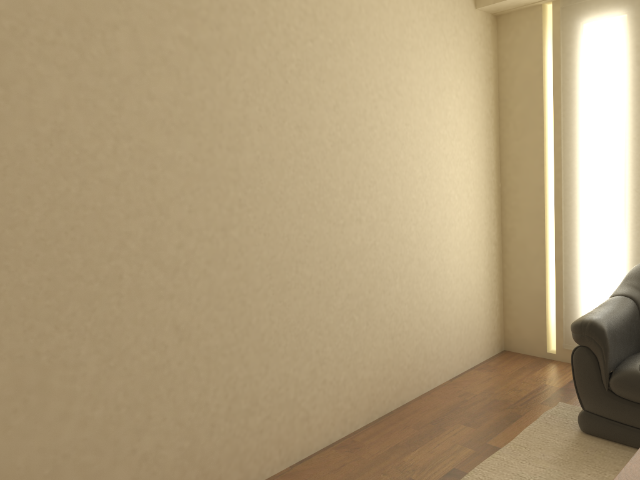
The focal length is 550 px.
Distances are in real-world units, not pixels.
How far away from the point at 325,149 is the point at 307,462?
5.48 feet

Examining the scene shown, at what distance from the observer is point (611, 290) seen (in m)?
3.81

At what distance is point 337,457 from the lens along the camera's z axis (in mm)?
2967

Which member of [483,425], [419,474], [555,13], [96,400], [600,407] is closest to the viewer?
[96,400]

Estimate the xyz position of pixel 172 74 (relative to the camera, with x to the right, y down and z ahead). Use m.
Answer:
(-0.62, -0.70, 2.34)

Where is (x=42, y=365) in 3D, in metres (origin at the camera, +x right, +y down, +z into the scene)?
(-1.02, 0.46, 2.03)

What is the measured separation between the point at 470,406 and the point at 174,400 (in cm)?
194

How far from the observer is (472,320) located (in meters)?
4.12

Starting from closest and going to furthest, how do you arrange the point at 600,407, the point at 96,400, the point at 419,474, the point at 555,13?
the point at 96,400
the point at 419,474
the point at 600,407
the point at 555,13

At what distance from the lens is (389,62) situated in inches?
131

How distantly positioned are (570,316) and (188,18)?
3275 millimetres

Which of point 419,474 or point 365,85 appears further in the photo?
point 365,85

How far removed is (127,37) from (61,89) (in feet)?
1.15

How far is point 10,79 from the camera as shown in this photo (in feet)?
6.29

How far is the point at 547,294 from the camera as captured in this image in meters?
4.18

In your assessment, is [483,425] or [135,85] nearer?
[135,85]

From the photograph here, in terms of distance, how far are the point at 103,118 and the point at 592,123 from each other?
10.3 feet

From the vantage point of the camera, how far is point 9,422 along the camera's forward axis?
196 cm

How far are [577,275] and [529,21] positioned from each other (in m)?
1.86

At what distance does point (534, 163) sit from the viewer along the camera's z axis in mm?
4102

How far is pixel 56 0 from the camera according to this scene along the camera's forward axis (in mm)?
2009

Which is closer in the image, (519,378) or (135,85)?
(135,85)

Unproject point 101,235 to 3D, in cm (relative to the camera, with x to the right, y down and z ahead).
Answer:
(-85, -2, 216)
